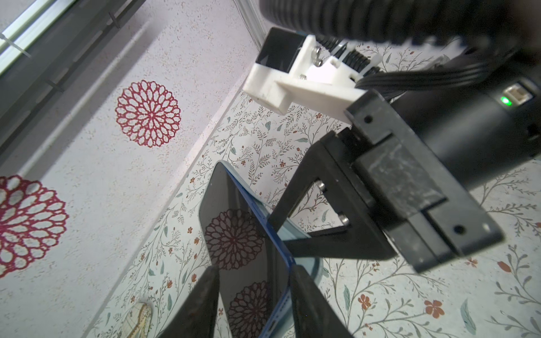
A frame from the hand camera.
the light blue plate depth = 0.141 meters
